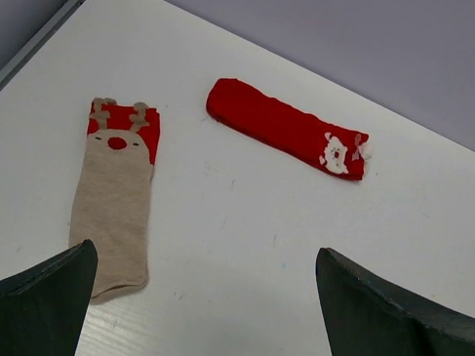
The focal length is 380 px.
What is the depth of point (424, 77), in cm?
57.1
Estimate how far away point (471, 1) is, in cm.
47.1
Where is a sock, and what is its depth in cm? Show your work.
Location: (334, 148)
Edge pixels: (209, 95), (365, 161)
Span in pixels = √((365 - 209)² + (161 - 95)²) = 169 px
Real span ≈ 23.4 cm
Distance = focal length × real span / span in pixels = 380 × 23.4 / 169 = 52.6 cm
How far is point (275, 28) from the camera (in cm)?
58.4
